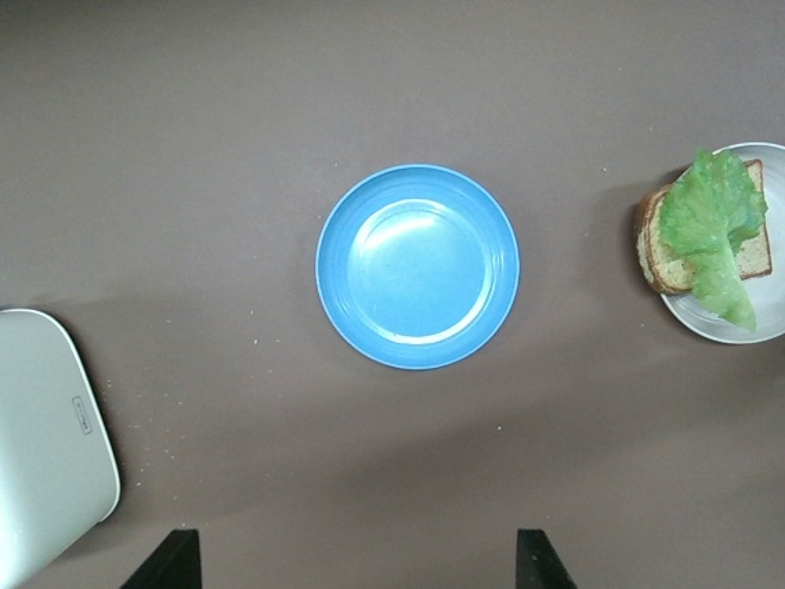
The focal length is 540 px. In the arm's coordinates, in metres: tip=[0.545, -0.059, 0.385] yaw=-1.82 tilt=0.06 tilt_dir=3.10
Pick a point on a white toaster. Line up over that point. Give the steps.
White toaster: pixel (17, 451)
Spot straight below the gripper: (379, 344)
Error right in the picture ≈ -0.285 m
Error up in the picture ≈ -0.060 m
Picture right, in the arm's axes = (cos(yaw), sin(yaw)) = (cos(-1.82), sin(-1.82)) = (-0.247, -0.969)
Picture up, in the arm's axes = (-sin(yaw), cos(yaw)) = (0.969, -0.247)
Move = error right × picture right + error up × picture up = -0.285 × (-0.247, -0.969) + (-0.060) × (0.969, -0.247) = (0.012, 0.291) m
Goal = tip + move = (0.545, -0.059) + (0.012, 0.291) = (0.557, 0.232) m
Length of the move = √(0.012² + 0.291²) = 0.291 m
Lined up before the move (within 0.02 m)? 0.291 ≥ 0.02, so no
